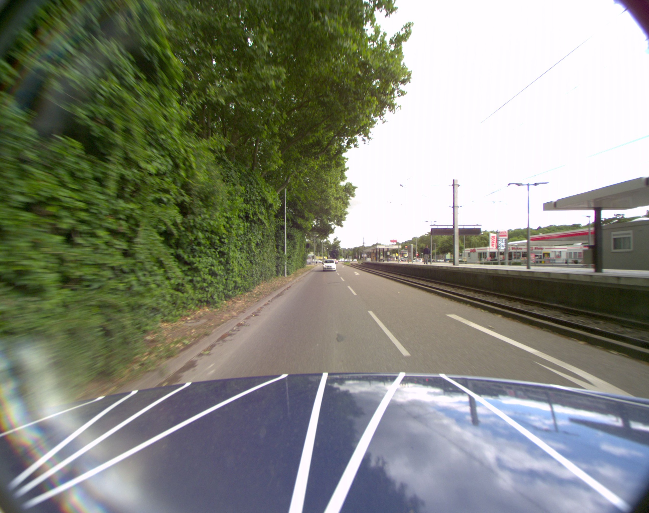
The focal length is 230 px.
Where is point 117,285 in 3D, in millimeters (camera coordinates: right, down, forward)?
(-2654, 334, 2896)

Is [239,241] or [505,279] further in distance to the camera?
[505,279]

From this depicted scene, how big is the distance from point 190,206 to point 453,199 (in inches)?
727

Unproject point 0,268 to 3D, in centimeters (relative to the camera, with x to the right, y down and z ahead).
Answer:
(-254, 7, 178)

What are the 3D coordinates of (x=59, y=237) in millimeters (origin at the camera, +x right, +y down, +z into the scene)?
(-2678, -213, 2289)

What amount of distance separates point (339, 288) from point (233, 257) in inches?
268

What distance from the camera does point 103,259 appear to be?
8.88 ft

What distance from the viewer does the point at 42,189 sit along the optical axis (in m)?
2.04

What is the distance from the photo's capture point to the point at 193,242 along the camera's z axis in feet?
15.9

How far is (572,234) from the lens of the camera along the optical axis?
3670 cm

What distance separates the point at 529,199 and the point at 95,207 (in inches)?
595

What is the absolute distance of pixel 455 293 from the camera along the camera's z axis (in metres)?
11.2

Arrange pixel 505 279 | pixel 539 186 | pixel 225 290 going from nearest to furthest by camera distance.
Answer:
pixel 225 290 < pixel 505 279 < pixel 539 186

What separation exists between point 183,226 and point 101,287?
180 cm

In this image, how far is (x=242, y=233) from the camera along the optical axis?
8302 millimetres

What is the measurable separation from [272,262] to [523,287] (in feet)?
41.5

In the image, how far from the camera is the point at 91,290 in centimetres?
246

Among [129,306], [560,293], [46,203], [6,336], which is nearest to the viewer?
[6,336]

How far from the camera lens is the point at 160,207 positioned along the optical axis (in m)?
3.16

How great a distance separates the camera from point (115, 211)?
2.93 meters

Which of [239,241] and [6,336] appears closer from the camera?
[6,336]

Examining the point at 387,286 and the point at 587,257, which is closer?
the point at 587,257

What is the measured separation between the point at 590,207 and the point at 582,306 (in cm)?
326
